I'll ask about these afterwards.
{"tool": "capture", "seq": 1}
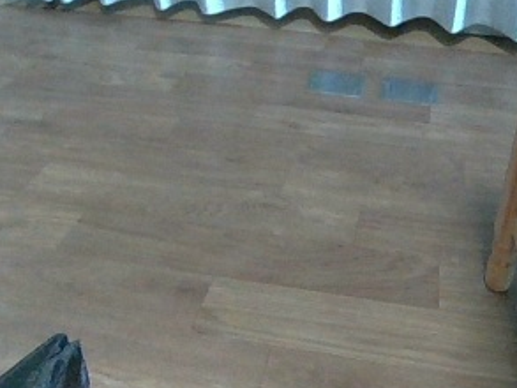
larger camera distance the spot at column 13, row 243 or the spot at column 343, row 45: the spot at column 343, row 45
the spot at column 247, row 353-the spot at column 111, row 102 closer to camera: the spot at column 247, row 353
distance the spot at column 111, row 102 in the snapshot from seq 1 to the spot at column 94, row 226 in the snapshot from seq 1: 20.7 inches
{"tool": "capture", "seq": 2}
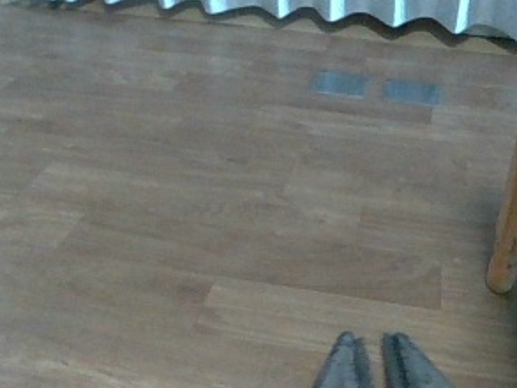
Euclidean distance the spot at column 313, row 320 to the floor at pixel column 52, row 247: 17.0 inches
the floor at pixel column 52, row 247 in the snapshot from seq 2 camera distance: 43.5 inches
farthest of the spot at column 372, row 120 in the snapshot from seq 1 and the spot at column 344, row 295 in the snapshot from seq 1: the spot at column 372, row 120 in the snapshot from seq 1
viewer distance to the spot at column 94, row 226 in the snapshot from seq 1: 45.7 inches
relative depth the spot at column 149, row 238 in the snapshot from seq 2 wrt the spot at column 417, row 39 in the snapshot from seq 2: -34.9 inches
